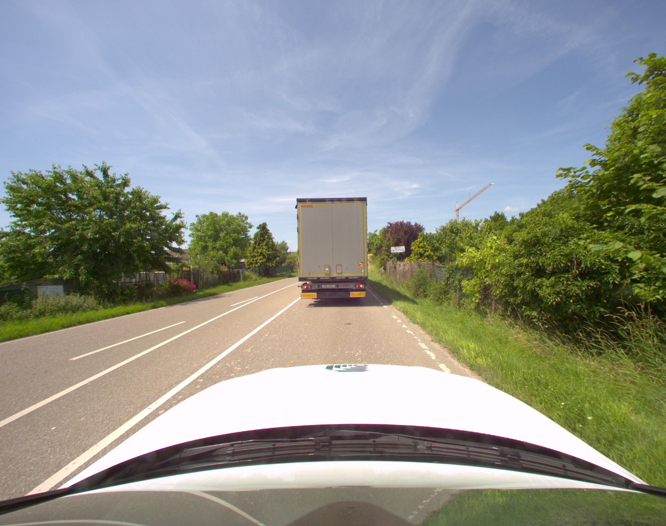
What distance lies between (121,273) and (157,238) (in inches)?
93.4

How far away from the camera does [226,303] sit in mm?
11770

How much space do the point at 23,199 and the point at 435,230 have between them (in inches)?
1445

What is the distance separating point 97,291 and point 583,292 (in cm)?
1683

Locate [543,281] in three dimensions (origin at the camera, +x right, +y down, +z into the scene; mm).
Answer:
(3469, 302, 4147)

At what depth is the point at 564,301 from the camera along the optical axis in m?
4.02

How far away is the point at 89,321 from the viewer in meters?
9.03

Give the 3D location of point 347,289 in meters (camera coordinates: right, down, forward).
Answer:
(0.56, 0.98, 9.89)

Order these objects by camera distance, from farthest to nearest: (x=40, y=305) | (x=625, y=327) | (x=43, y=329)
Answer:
(x=40, y=305) > (x=43, y=329) > (x=625, y=327)

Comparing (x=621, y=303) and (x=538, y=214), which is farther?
(x=538, y=214)

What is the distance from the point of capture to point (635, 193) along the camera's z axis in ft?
12.3

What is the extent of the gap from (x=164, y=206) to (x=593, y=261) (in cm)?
1693

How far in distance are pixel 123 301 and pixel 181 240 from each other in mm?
3887

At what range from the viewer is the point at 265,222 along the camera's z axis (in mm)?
37364

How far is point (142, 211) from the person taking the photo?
14.0 metres

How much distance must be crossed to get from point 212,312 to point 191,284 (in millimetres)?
10327

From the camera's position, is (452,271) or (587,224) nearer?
(587,224)

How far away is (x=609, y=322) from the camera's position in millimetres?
4114

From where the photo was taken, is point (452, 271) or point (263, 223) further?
point (263, 223)

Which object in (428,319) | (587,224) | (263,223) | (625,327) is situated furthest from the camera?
(263,223)

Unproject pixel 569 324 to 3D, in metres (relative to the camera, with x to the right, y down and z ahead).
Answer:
(4.06, 1.05, 4.31)

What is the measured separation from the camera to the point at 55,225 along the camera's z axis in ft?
35.6

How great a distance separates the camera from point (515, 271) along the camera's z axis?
4927 millimetres
